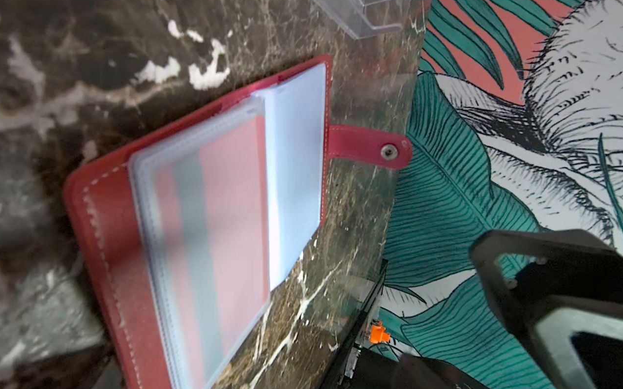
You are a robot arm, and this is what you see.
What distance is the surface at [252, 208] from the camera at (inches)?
I'd say 4.9 in.
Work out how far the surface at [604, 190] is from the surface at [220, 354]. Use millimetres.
My estimate is 686 mm.
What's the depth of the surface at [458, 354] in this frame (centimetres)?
Around 71.5 cm.
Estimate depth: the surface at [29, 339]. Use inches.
2.6 in, roughly.
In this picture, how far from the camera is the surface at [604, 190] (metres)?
Around 0.609 m.
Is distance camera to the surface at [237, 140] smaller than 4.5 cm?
no
